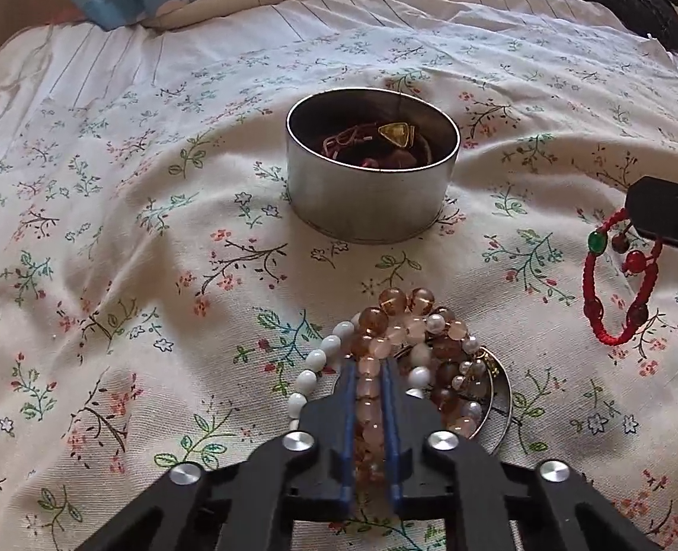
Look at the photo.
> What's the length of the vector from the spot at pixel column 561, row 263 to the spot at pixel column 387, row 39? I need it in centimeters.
~39.1 cm.
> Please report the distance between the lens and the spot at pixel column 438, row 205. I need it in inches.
~7.9 in.
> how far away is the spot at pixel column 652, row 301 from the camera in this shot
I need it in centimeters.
~15.0 cm.
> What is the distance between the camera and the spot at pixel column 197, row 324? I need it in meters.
~0.164 m.
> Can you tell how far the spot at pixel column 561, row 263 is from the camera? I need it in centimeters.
~17.1 cm.
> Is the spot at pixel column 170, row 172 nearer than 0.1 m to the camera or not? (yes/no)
No.
